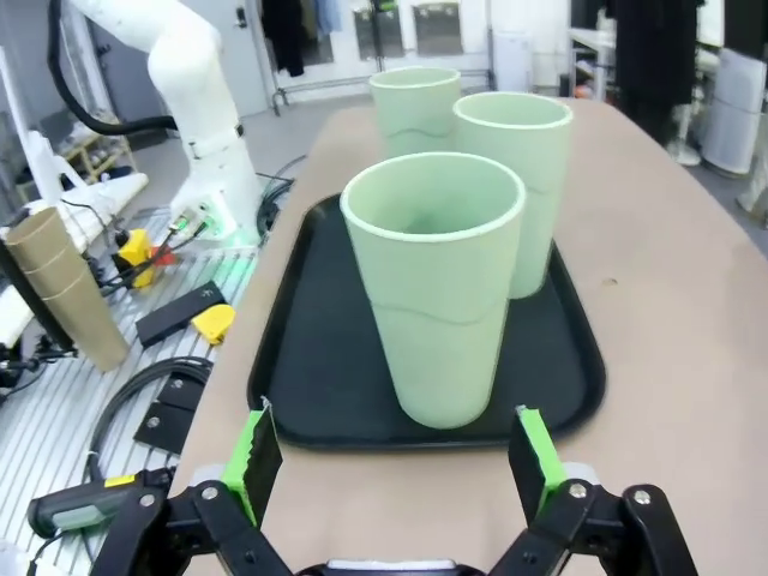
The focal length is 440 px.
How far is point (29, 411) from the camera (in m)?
0.50
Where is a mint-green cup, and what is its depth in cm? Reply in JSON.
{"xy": [433, 216], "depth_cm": 25.0}
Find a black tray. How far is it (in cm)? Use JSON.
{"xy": [321, 371], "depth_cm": 32.7}
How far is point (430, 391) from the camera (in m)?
0.25
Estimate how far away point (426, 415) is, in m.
0.27
